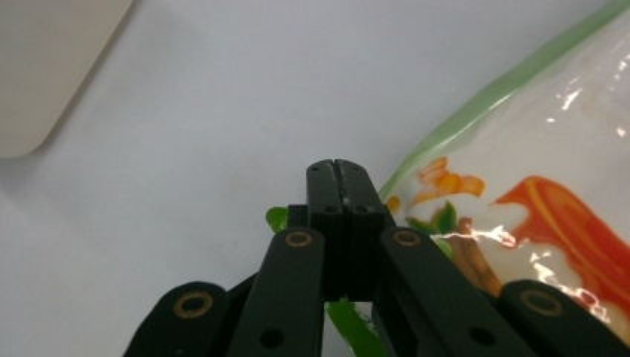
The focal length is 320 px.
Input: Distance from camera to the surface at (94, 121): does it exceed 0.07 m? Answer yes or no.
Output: Yes.
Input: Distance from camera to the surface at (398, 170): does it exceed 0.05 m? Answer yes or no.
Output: Yes.
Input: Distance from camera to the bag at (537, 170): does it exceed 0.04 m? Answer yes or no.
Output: Yes.
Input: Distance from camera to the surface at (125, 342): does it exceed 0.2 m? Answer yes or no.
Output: No.
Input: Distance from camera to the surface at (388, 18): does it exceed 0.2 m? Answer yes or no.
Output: No.
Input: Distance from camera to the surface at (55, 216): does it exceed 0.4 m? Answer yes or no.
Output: No.
